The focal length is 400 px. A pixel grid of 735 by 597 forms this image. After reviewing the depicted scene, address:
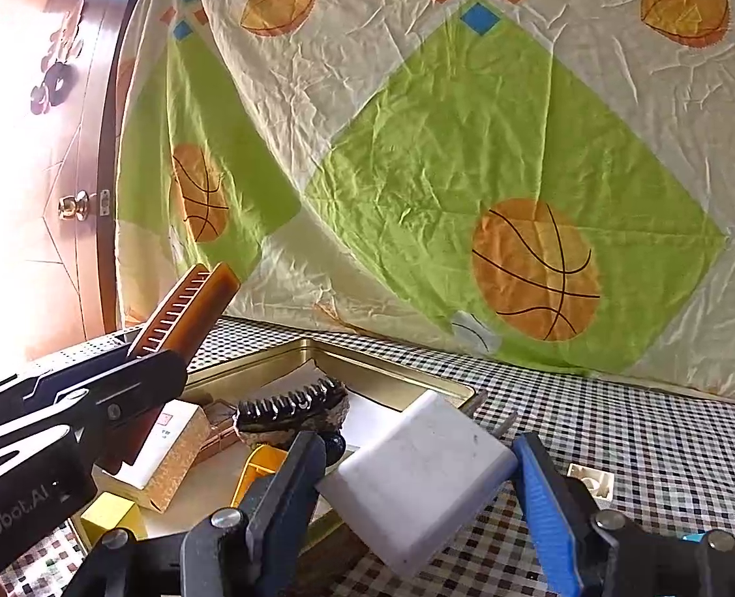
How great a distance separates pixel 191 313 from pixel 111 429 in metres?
0.062

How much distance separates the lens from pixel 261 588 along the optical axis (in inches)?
2.38

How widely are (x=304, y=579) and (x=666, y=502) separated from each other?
0.264 m

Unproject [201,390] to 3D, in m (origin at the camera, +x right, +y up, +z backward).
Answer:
(-0.147, -0.076, -0.322)

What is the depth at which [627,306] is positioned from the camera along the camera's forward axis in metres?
0.383

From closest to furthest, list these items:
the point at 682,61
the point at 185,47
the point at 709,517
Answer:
1. the point at 709,517
2. the point at 682,61
3. the point at 185,47

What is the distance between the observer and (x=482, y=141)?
41.8cm

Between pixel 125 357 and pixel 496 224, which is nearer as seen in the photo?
pixel 125 357

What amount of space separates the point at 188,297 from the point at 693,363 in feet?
1.668

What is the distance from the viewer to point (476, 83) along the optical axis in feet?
1.337

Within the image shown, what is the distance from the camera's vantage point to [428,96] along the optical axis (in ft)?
1.418

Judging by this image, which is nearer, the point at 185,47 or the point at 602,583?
the point at 602,583

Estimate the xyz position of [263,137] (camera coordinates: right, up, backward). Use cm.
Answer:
(-15.6, 23.7, -54.6)

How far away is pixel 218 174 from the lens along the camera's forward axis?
58.0 centimetres

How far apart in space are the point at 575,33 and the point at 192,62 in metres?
0.592

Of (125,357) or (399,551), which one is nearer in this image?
(399,551)

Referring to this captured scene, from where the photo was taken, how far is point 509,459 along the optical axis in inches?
3.89

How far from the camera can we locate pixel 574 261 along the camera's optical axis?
401 millimetres

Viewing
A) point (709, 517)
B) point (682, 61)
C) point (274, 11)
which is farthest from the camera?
point (274, 11)

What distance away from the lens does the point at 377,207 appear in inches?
19.21

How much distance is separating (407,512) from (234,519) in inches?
1.73

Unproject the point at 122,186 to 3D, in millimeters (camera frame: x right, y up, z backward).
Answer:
(-470, 219, -641)

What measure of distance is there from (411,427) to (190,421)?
0.192 metres
